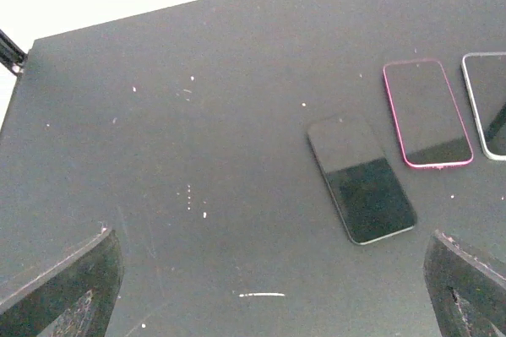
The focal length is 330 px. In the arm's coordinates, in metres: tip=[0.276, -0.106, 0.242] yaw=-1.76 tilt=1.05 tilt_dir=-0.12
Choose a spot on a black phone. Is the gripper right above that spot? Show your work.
Black phone: at (376, 211)
Going straight down, the gripper lands at: (303, 327)
Offset right in the picture ≈ 0.076 m
Offset up in the picture ≈ 0.102 m
Picture right, in the arm's axes = (cos(yaw), sin(yaw)) = (cos(-1.76), sin(-1.76)) = (-0.188, -0.982)
Picture up, in the arm's axes = (-sin(yaw), cos(yaw)) = (0.982, -0.188)
Move = offset right * picture right + offset up * picture up = 0.076 * (-0.188, -0.982) + 0.102 * (0.982, -0.188) = (0.086, -0.094) m
Goal = tip + move = (0.276, -0.106) + (0.086, -0.094) = (0.362, -0.200) m
Length of the move = sqrt(0.086^2 + (-0.094)^2) = 0.127 m
Lined up (within 0.02 m)? 0.127 >= 0.02, so no
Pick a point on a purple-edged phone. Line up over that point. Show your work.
Purple-edged phone: at (431, 130)
Going straight down, the gripper lands at: (303, 327)
Offset right in the picture ≈ 0.149 m
Offset up in the picture ≈ 0.190 m
Picture right, in the arm's axes = (cos(yaw), sin(yaw)) = (cos(-1.76), sin(-1.76)) = (-0.188, -0.982)
Picture up, in the arm's axes = (-sin(yaw), cos(yaw)) = (0.982, -0.188)
Move = offset right * picture right + offset up * picture up = 0.149 * (-0.188, -0.982) + 0.190 * (0.982, -0.188) = (0.159, -0.182) m
Goal = tip + move = (0.276, -0.106) + (0.159, -0.182) = (0.435, -0.288) m
Length of the move = sqrt(0.159^2 + (-0.182)^2) = 0.242 m
Lined up before the move (within 0.02 m)? 0.242 >= 0.02, so no
